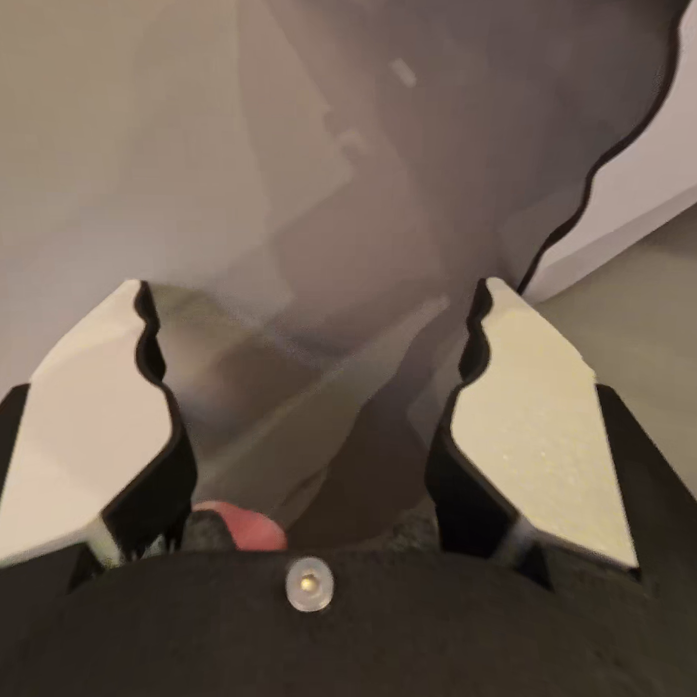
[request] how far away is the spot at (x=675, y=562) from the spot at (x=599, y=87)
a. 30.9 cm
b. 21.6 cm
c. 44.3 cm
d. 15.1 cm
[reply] d
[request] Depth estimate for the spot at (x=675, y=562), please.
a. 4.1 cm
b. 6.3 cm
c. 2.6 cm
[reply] b
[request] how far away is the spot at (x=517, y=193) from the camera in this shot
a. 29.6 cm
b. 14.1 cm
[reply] b
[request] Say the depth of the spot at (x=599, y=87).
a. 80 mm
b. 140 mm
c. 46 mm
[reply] b
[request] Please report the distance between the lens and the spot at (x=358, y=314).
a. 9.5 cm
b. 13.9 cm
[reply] b
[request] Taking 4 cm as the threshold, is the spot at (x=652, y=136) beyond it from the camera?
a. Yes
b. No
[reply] a
